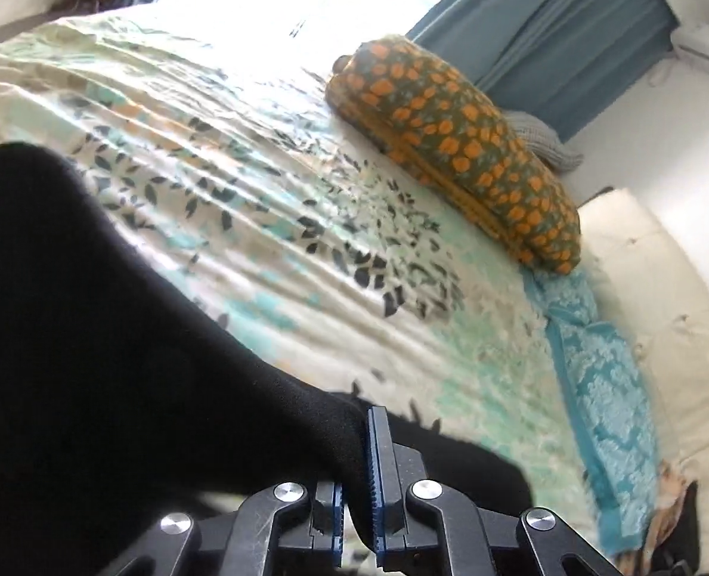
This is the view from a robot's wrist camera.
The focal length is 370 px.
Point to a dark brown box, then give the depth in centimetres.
This photo doesn't show any dark brown box.
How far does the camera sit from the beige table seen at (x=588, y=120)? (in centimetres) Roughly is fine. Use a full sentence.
I don't see any beige table in this image.
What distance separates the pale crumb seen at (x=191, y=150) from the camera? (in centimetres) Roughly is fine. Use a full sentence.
This photo doesn't show any pale crumb.
